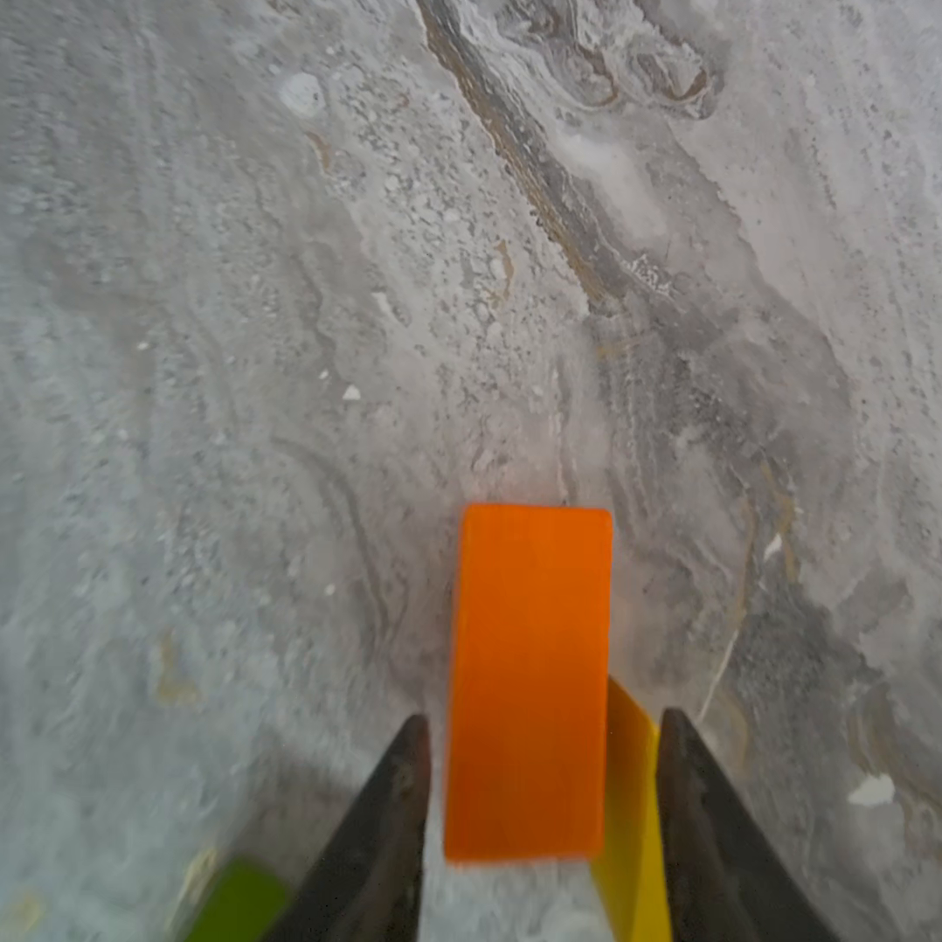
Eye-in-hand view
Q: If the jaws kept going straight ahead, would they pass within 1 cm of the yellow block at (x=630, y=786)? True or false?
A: false
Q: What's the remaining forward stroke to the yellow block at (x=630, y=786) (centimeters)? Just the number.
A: 0.5
